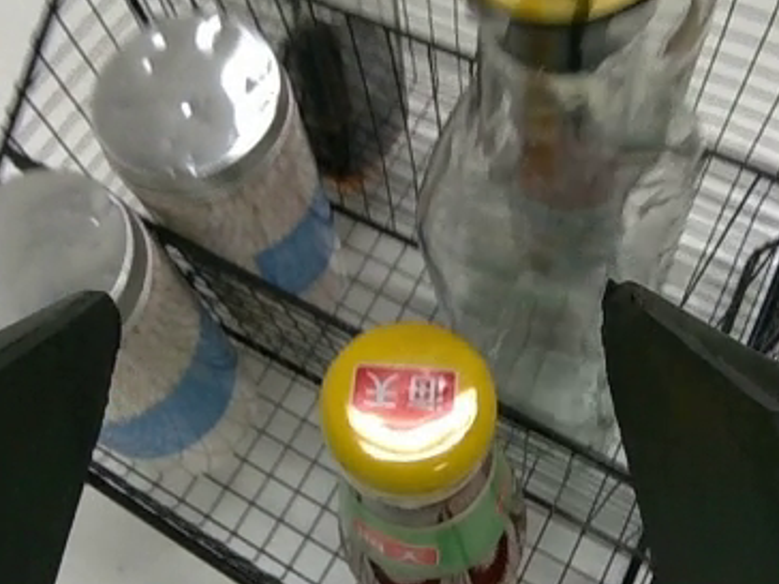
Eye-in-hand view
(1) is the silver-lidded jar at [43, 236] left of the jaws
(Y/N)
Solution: Y
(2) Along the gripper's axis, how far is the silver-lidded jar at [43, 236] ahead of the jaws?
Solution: Approximately 5.5 centimetres.
